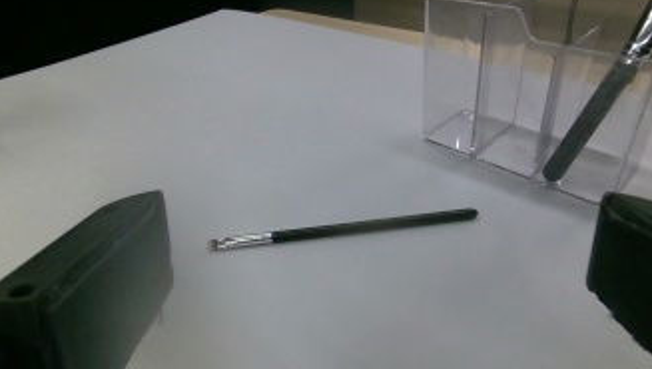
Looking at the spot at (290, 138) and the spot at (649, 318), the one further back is the spot at (290, 138).
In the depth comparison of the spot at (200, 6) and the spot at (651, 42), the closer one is the spot at (651, 42).
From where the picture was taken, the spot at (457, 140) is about 29 centimeters away.
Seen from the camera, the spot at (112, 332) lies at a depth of 7 centimeters.
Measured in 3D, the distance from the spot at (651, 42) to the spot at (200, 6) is 96 centimeters.
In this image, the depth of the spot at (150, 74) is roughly 48 centimeters.
